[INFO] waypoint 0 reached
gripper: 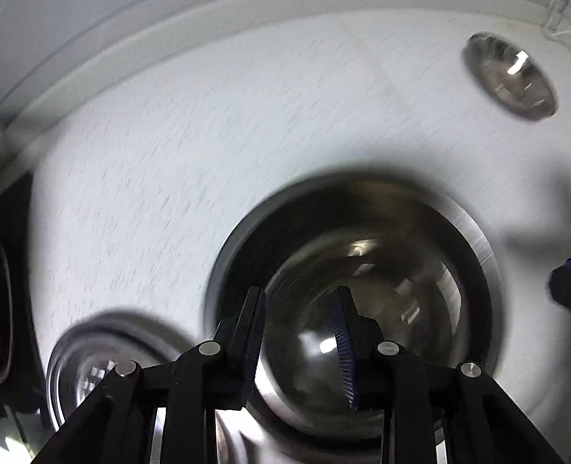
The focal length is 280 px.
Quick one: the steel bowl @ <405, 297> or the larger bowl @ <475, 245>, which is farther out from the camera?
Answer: the steel bowl
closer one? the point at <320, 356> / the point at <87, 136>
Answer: the point at <320, 356>
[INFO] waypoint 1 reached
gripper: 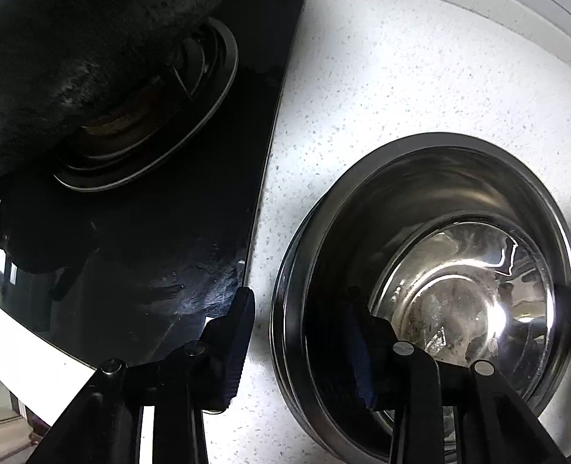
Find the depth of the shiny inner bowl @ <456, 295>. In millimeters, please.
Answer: 135 millimeters
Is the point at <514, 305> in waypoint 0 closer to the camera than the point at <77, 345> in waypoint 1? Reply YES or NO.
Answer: NO
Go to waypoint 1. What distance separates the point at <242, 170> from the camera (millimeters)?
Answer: 177 millimeters
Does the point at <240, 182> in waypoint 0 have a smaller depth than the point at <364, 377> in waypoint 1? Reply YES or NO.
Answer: NO
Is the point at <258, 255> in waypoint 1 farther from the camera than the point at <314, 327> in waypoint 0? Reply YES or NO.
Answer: NO
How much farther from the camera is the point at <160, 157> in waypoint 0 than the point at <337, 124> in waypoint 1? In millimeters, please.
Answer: 67 millimeters
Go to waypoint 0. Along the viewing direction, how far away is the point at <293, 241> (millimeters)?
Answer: 195 millimeters
